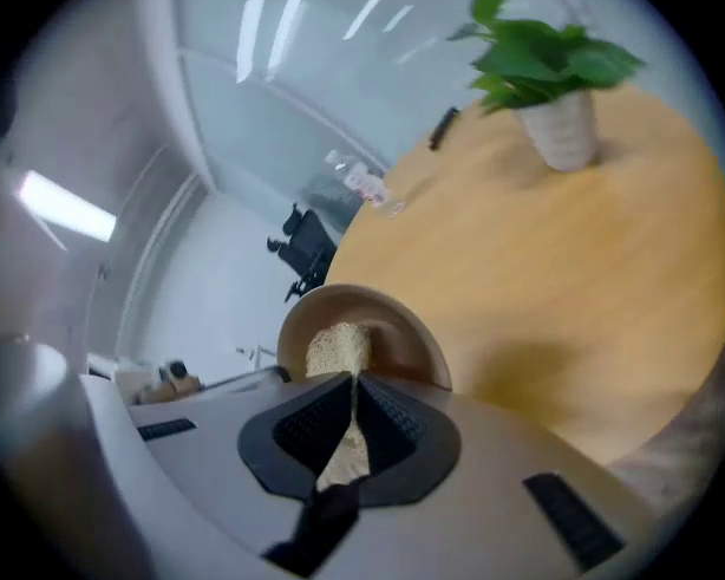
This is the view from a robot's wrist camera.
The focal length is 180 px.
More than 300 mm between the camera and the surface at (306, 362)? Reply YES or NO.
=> NO.
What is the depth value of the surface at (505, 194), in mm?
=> 192 mm.
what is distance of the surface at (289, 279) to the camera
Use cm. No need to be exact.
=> 295 cm.
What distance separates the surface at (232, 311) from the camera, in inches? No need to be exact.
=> 100 in.
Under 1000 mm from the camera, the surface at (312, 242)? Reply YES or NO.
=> NO.
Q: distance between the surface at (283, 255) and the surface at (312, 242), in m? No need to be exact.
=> 0.92 m.
